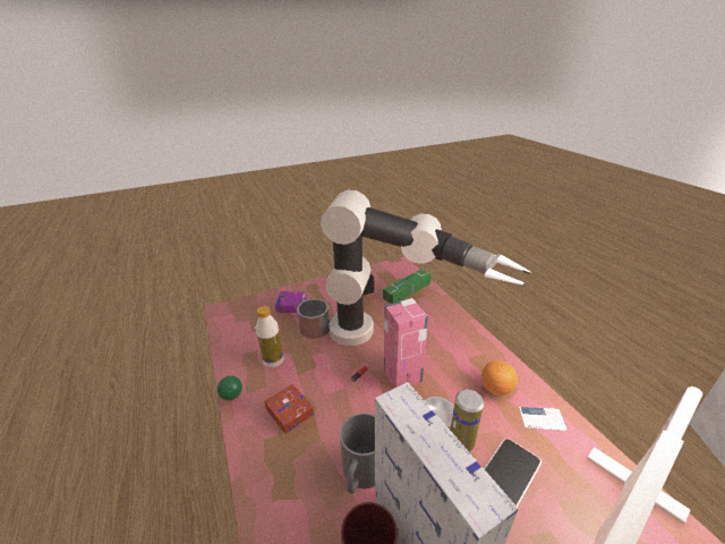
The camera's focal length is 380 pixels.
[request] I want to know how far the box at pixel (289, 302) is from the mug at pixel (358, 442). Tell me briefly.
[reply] Roughly 52.2cm.
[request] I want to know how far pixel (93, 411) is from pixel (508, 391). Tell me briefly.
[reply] Roughly 190.1cm.
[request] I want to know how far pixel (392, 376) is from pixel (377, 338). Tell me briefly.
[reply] Roughly 17.1cm.
